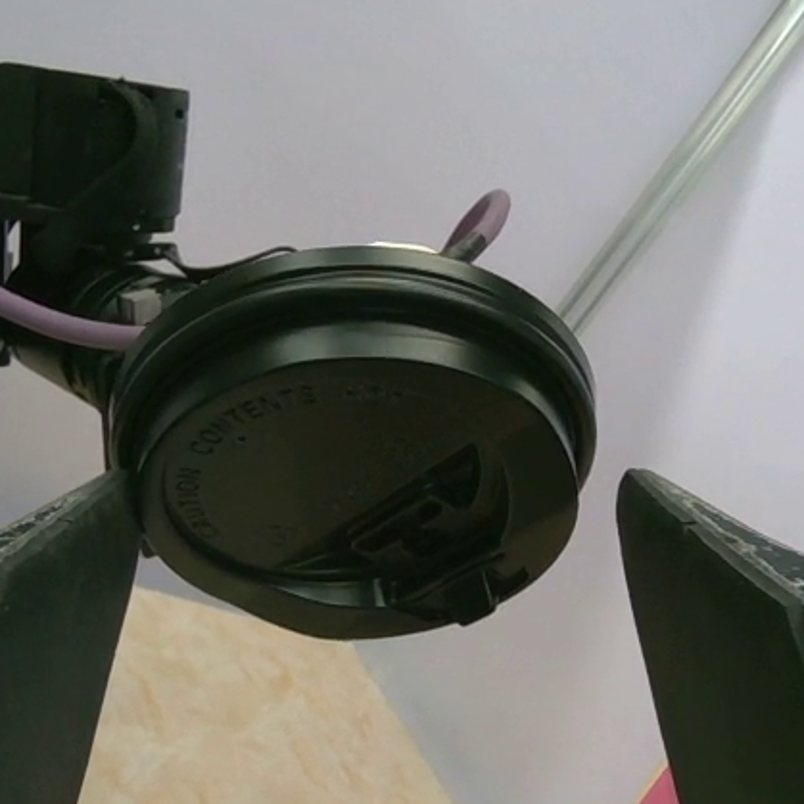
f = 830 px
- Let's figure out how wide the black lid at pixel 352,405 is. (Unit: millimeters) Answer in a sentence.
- Width-wise, the black lid at pixel 352,405 comes in at 87mm.
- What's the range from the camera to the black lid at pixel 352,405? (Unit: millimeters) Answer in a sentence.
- Looking through the camera, the black lid at pixel 352,405 is about 136mm away.
